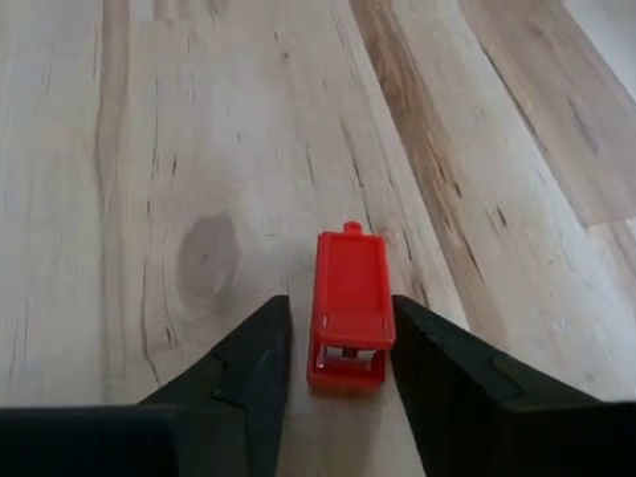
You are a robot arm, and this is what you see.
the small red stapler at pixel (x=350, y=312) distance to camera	9.0 centimeters
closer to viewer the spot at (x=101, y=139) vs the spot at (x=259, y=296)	the spot at (x=259, y=296)
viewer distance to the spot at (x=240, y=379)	6.4 centimeters
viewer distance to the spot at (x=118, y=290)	11.3 centimeters
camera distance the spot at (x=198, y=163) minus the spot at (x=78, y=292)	2.1 centimeters
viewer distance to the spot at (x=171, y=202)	12.7 centimeters
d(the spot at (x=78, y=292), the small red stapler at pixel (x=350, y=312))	7.4 centimeters
